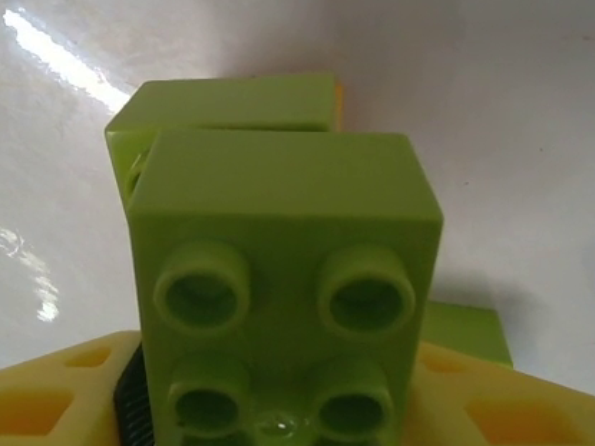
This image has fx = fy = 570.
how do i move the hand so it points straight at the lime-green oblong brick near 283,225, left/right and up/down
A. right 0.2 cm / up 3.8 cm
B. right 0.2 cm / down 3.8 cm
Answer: A
